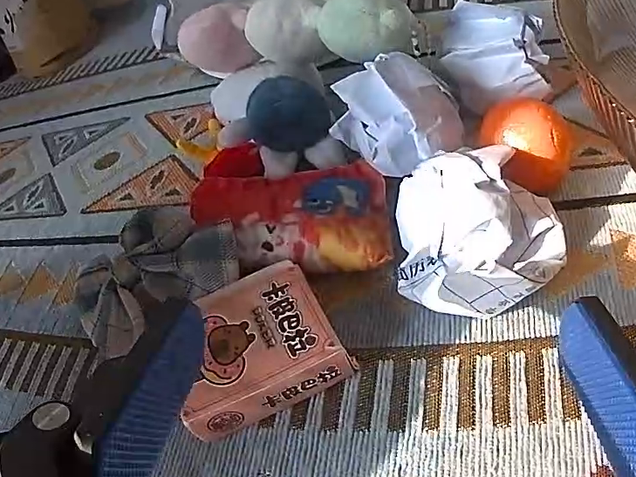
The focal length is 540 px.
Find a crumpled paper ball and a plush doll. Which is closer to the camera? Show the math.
Crumpled paper ball: pixel (471, 239), depth ≈ 17.0 cm
Plush doll: pixel (283, 110), depth ≈ 23.4 cm
Comparison: 17.0 < 23.4
Closer: crumpled paper ball
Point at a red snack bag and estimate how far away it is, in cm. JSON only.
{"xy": [301, 213], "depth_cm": 19.9}
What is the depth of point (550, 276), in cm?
16.8
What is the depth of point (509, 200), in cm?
17.0
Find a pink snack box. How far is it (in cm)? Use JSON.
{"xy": [266, 348], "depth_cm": 15.9}
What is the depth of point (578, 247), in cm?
18.8
